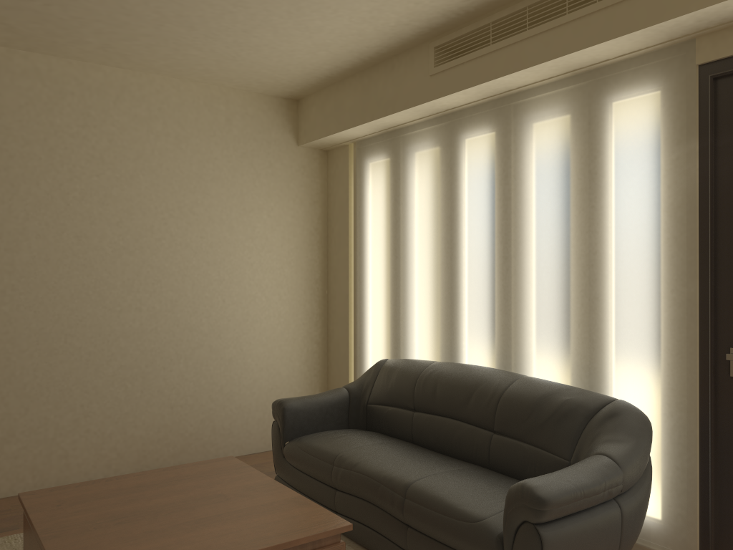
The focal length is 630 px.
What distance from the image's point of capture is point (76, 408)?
449cm

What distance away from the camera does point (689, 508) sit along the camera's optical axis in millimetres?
3009

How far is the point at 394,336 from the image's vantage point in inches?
191

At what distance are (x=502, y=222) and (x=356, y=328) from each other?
5.85 feet

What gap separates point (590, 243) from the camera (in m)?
3.45

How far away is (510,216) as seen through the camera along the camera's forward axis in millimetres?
3915

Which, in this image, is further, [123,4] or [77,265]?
[77,265]

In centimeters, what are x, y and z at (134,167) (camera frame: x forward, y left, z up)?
(472, 172, 80)

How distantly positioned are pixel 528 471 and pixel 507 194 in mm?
1656

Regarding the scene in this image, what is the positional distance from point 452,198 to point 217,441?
2687 mm

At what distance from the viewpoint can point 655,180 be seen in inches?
124

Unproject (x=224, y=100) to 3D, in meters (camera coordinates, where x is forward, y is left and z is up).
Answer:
(5.13, 1.15, 1.41)

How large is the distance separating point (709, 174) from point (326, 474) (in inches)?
100

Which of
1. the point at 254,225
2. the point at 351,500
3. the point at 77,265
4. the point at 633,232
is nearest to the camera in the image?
the point at 633,232

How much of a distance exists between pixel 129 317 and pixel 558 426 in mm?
3150

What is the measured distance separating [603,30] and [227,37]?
229cm

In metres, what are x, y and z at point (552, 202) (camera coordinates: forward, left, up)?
(3.66, -1.07, 0.42)

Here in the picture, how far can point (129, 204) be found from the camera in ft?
15.4

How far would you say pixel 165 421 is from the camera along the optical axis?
4852 mm

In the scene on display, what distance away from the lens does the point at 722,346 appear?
2.93m

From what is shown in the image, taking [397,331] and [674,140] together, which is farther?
[397,331]

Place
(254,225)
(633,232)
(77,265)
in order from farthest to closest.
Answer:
(254,225)
(77,265)
(633,232)
